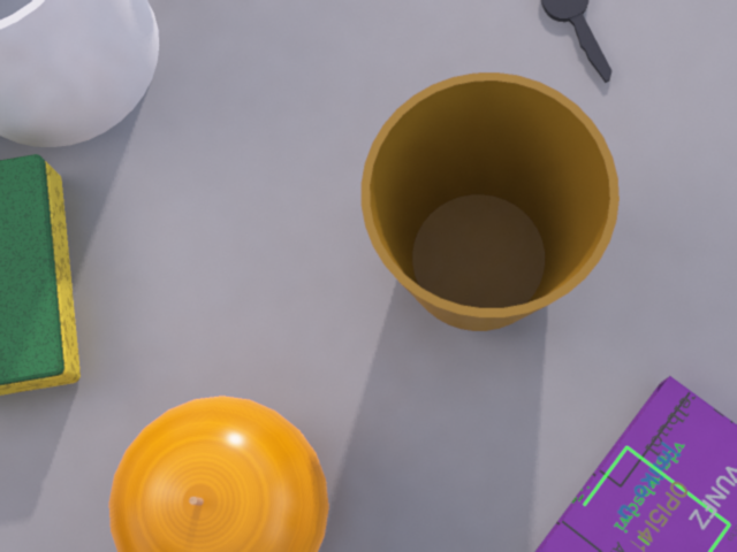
<question>the camera and the spot at (x=268, y=237) less than 600 mm apart?
a) Yes
b) No</question>
<answer>a) Yes</answer>
<question>What is the distance between the camera and the spot at (x=456, y=361)?
a) 446 mm
b) 315 mm</question>
<answer>a) 446 mm</answer>
<question>Where along the depth axis is the cup @ (x=489, y=198), counting from the camera?
a) 457 mm
b) 262 mm</question>
<answer>a) 457 mm</answer>
